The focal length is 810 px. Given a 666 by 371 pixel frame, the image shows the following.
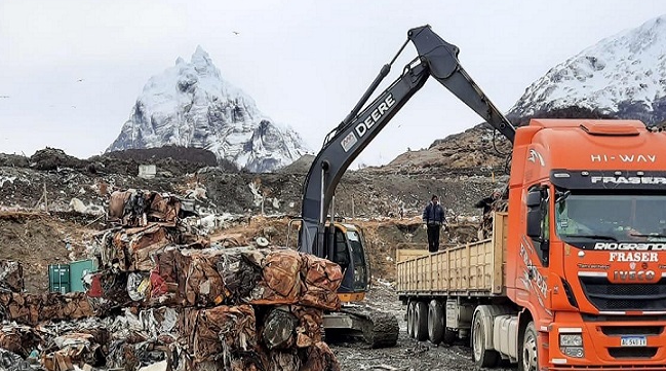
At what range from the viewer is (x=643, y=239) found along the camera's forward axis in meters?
9.70

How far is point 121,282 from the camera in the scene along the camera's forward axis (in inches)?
579

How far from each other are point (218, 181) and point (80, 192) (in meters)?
7.31

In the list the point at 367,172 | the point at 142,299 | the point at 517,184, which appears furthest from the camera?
the point at 367,172

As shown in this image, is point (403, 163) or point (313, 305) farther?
point (403, 163)

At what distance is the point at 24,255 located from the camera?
30770 millimetres

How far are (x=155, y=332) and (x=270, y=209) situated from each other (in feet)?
100.0

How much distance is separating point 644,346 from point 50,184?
1375 inches

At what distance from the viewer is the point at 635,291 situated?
31.8 feet

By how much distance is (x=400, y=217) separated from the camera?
43637 millimetres

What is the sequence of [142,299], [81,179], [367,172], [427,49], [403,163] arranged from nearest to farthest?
1. [142,299]
2. [427,49]
3. [81,179]
4. [367,172]
5. [403,163]

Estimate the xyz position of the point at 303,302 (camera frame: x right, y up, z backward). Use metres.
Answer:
(-0.40, -1.56, -10.74)

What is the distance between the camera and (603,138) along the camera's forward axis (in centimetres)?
1061

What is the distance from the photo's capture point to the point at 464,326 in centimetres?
1520

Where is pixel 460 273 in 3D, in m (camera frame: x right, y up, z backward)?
(2.35, -1.63, -14.90)

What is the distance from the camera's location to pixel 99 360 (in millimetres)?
12971

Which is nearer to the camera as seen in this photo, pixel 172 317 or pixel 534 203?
pixel 534 203

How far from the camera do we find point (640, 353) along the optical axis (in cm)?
973

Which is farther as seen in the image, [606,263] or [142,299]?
[142,299]

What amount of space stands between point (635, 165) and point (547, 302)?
6.75 feet

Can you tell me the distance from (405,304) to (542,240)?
11.6 metres

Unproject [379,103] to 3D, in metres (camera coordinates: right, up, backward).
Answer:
(0.94, 1.68, -16.52)

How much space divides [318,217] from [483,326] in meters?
4.85
